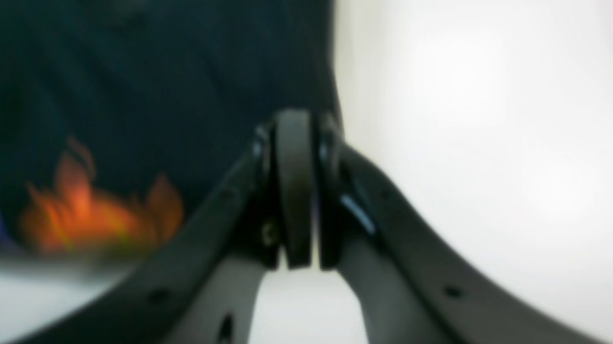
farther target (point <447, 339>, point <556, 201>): point <556, 201>
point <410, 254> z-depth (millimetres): 65
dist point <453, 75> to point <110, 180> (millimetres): 195
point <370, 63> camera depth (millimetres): 209
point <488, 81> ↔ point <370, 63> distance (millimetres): 66
